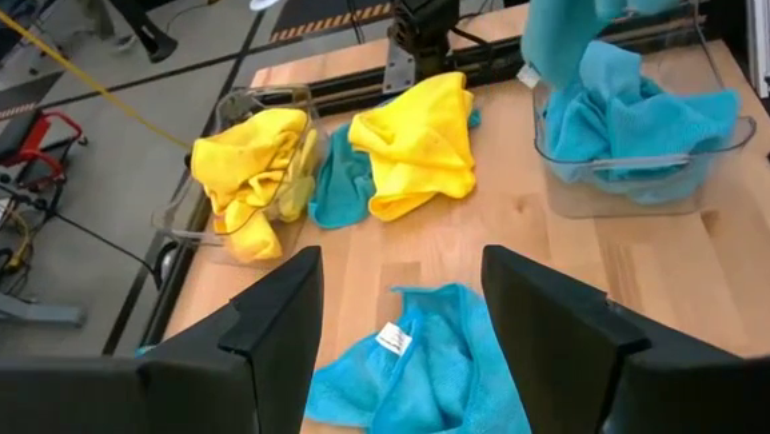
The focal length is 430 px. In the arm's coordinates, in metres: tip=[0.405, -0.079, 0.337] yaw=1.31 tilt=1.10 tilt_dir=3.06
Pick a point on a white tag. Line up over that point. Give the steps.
White tag: at (394, 338)
Going straight down, the gripper lands: below the picture
Error right in the picture ≈ -0.073 m
Error up in the picture ≈ 0.104 m
Picture right, in the arm's axes = (cos(yaw), sin(yaw)) = (cos(1.31), sin(1.31)) = (0.258, 0.966)
Picture up, in the arm's axes = (-sin(yaw), cos(yaw)) = (-0.966, 0.258)
Move = error right × picture right + error up × picture up = -0.073 × (0.258, 0.966) + 0.104 × (-0.966, 0.258) = (-0.119, -0.044) m
Goal = tip + move = (0.405, -0.079) + (-0.119, -0.044) = (0.286, -0.123) m
Length of the move = √((-0.119)² + (-0.044)²) = 0.127 m
Lined up before the move (within 0.02 m)? 0.127 ≥ 0.02, so no
